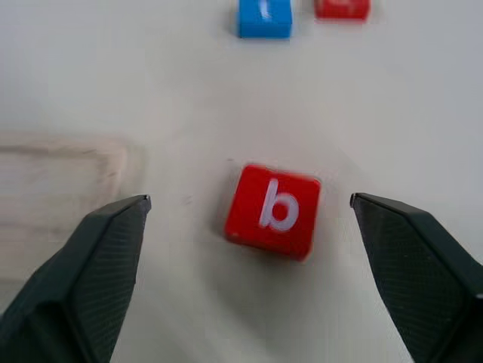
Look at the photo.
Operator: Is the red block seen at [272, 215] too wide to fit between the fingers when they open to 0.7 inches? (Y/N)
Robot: Y
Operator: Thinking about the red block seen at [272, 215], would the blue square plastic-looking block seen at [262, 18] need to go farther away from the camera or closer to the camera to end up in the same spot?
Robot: closer
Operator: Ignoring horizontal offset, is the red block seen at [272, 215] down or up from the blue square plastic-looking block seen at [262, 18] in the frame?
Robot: down
